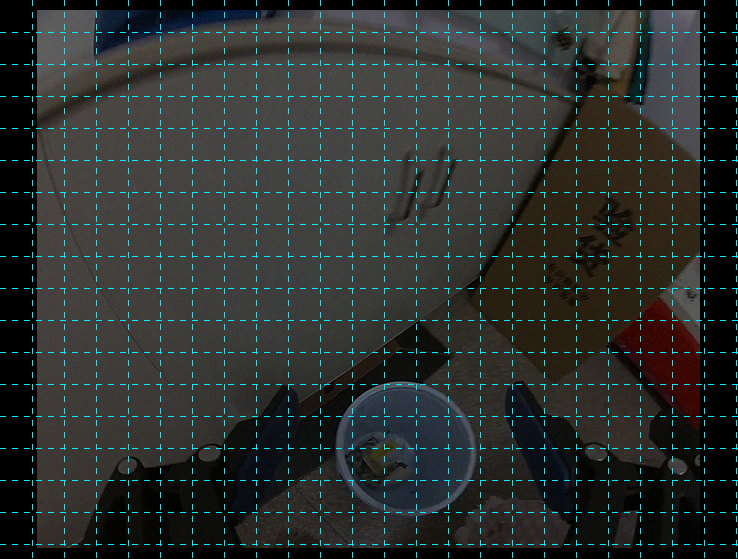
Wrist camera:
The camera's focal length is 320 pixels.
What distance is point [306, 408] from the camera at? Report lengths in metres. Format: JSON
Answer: {"value_m": 0.734}
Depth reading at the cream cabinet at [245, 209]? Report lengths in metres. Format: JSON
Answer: {"value_m": 0.253}
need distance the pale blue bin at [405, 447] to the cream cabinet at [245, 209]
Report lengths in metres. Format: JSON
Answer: {"value_m": 0.622}
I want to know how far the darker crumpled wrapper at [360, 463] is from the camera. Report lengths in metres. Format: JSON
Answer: {"value_m": 0.608}
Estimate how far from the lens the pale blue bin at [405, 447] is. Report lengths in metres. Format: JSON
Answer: {"value_m": 0.644}
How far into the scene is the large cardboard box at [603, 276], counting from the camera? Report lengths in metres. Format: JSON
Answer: {"value_m": 0.660}
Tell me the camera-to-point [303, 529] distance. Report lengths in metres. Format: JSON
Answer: {"value_m": 0.532}
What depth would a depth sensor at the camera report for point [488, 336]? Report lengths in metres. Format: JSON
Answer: {"value_m": 0.988}
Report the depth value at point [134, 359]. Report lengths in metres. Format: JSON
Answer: {"value_m": 0.252}
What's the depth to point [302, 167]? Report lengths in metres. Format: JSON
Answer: {"value_m": 0.265}
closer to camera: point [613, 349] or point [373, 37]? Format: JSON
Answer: {"value": "point [373, 37]"}
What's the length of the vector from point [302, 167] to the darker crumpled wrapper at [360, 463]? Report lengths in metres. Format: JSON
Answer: {"value_m": 0.609}
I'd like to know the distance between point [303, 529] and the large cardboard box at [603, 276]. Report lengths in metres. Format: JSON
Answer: {"value_m": 0.972}
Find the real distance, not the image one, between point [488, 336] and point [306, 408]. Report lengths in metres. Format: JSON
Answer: {"value_m": 0.632}
